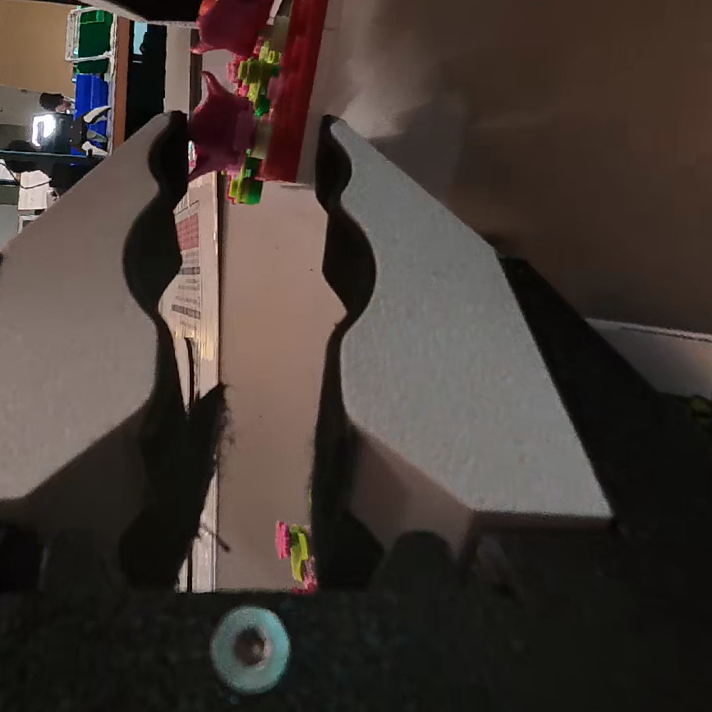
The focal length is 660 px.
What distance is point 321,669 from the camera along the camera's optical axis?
0.184 feet

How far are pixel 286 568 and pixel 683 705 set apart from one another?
196mm

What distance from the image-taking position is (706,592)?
70 millimetres

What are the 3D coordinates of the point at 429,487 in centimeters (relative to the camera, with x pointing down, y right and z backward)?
(1.2, 0.6, -7.2)

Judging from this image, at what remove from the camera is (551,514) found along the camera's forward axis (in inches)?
2.86

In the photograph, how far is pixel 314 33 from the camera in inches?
4.85

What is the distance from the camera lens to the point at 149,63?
1.61m

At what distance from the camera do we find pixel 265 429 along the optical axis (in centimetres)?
27.0

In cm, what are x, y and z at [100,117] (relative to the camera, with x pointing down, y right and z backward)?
(-66.0, -71.8, -166.6)

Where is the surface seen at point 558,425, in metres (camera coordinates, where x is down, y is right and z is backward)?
(0.006, 0.021, -0.080)

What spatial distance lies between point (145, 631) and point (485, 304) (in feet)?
0.18

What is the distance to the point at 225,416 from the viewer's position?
33.1cm

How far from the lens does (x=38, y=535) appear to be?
0.214 feet

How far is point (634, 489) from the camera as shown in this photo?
0.08 meters
